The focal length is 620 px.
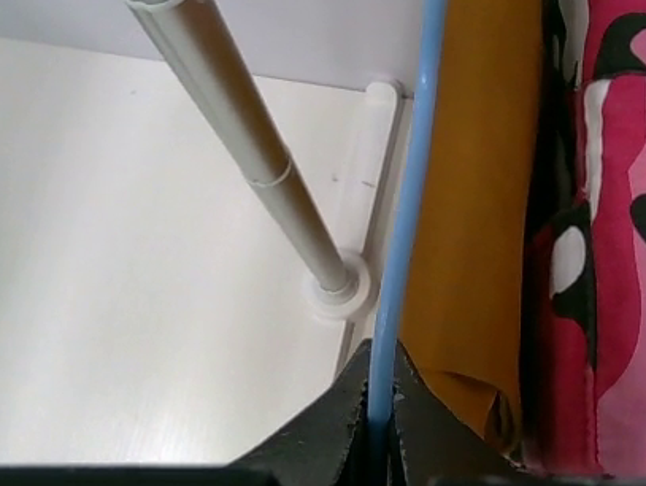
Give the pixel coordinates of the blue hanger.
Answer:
(410, 194)

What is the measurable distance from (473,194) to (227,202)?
0.369 metres

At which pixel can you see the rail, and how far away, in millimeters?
(203, 51), 189 millimeters

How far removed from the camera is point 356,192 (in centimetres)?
52.1

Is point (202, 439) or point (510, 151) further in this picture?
point (202, 439)

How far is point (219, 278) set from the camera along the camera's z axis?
1.780 feet

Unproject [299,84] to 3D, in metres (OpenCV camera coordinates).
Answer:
(-0.021, -0.146, 0.586)

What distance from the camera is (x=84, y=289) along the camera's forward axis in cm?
56.7

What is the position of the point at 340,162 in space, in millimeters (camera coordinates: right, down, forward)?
(17, -70, 552)

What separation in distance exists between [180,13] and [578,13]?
177 mm

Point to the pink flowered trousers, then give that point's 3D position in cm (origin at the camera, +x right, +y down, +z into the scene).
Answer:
[616,194], at (10.3, -1.7, 20.8)

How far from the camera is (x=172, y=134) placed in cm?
59.8

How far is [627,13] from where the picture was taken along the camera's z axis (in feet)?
0.754

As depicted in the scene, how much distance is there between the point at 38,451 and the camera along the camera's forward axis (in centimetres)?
52.9

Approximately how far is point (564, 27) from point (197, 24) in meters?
0.181

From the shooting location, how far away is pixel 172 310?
54.3cm

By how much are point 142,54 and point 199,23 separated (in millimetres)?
481

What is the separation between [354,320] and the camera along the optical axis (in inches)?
19.56

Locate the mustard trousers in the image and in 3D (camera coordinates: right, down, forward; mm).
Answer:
(473, 178), at (55, -23, 223)

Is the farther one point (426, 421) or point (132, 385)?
point (132, 385)

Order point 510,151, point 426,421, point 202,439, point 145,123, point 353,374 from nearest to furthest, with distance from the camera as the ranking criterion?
point 426,421, point 353,374, point 510,151, point 202,439, point 145,123
